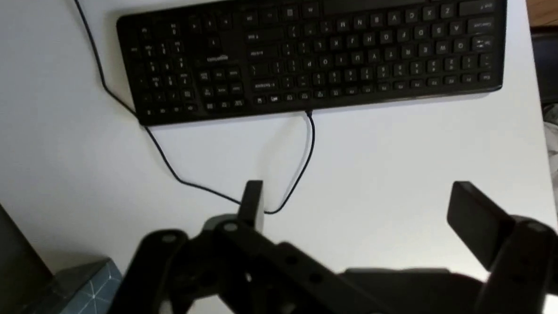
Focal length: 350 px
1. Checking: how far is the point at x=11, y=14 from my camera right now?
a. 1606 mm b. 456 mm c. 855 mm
b
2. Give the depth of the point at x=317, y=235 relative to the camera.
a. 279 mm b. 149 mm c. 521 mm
c
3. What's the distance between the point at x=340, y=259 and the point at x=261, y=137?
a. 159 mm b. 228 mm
b
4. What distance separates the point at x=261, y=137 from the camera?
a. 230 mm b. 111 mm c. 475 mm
c
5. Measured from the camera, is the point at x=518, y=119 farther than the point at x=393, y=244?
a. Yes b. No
b
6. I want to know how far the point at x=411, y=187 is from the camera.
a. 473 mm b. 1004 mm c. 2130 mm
a
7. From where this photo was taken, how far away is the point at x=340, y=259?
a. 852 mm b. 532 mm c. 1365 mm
b
